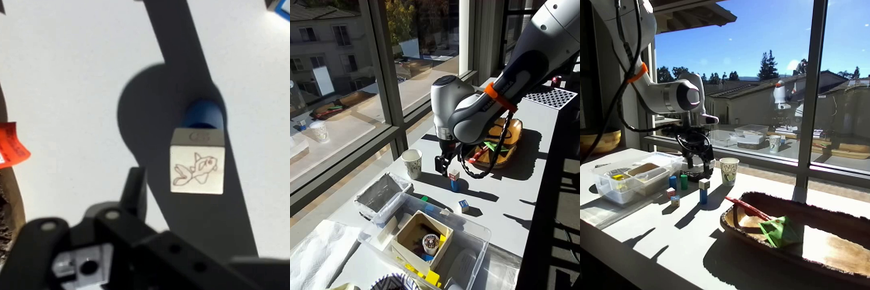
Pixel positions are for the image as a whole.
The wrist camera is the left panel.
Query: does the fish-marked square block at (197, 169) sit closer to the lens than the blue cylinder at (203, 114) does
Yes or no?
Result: yes
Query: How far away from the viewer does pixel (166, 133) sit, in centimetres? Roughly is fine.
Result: 29 cm
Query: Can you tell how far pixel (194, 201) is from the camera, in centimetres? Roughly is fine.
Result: 31 cm
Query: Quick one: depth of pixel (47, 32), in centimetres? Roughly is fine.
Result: 28 cm
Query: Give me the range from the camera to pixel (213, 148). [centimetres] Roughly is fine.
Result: 19 cm
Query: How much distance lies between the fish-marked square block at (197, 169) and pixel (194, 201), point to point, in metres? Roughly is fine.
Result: 0.12 m
